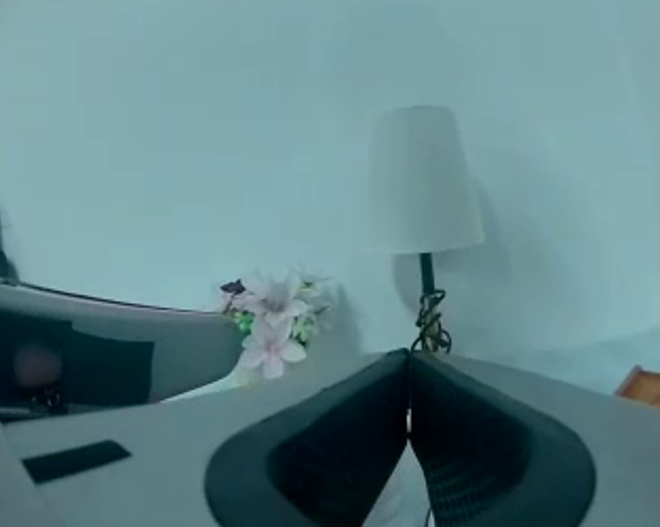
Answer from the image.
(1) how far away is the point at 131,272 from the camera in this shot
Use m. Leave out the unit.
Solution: 0.632
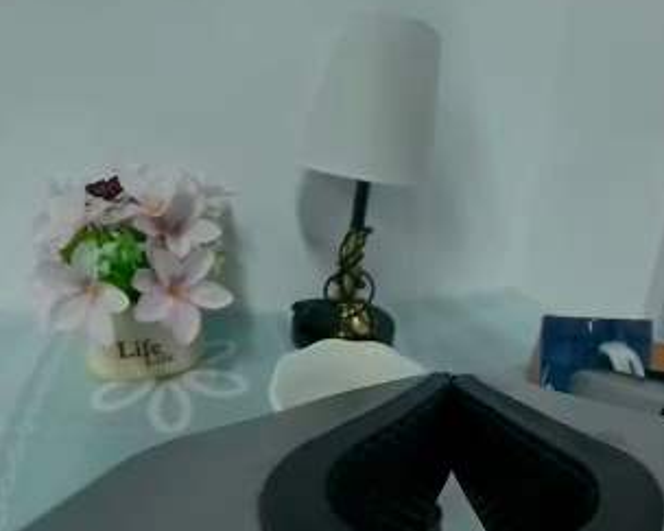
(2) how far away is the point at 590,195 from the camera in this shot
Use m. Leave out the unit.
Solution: 0.447
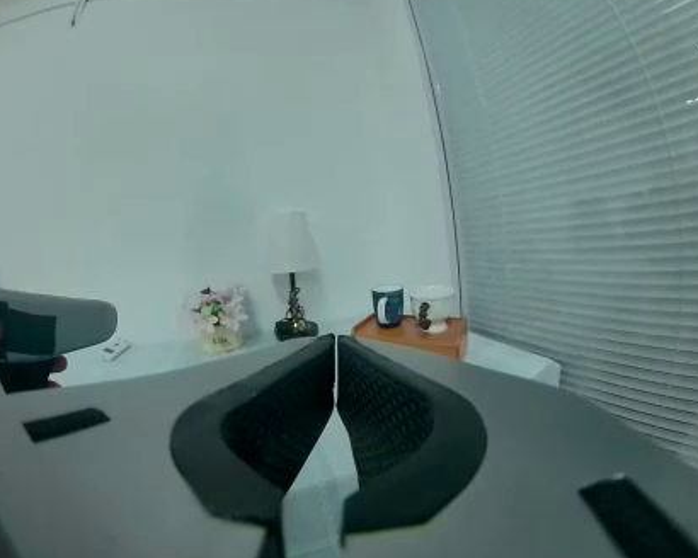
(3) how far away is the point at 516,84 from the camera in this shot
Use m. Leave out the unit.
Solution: 0.414
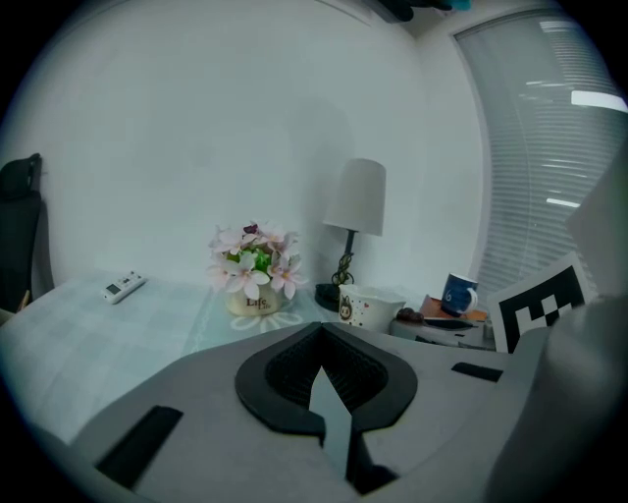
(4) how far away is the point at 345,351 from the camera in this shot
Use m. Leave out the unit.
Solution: 0.075
